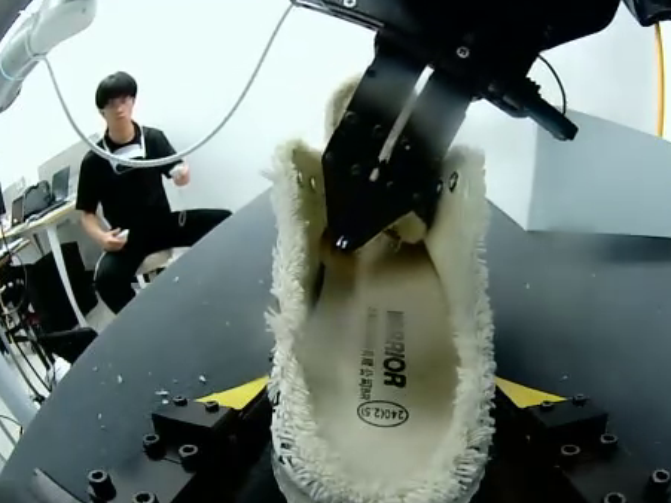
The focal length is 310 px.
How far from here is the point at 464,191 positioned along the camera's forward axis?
0.375 ft

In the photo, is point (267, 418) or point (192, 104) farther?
point (192, 104)

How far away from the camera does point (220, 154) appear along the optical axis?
1638 millimetres

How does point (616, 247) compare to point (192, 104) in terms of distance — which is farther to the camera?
point (192, 104)

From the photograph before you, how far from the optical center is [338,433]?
0.279ft

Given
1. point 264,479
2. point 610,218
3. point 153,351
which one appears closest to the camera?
point 264,479

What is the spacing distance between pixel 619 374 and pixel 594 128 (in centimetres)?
27.1

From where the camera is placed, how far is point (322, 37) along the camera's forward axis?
51.80 inches

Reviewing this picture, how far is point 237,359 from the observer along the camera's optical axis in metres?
0.158

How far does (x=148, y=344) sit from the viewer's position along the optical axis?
0.568 ft

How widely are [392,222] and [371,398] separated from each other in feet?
0.227

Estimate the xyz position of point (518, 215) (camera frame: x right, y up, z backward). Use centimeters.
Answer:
(20.7, 4.5, -31.5)

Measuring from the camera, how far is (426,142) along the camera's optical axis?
0.380 feet

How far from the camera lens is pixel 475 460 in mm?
61

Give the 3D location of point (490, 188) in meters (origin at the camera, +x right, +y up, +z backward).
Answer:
(0.216, 0.094, -0.402)

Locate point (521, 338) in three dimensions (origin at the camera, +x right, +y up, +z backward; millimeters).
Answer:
(103, -48, -149)

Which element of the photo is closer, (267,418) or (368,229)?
(267,418)

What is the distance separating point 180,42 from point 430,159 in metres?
1.896

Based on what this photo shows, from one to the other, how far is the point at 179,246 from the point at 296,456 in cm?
152.1

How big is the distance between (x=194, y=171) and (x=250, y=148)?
0.385m

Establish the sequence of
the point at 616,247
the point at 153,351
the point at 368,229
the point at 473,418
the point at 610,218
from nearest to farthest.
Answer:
the point at 473,418 → the point at 368,229 → the point at 153,351 → the point at 616,247 → the point at 610,218

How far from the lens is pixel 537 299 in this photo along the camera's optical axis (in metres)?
0.180

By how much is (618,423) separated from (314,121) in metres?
1.634
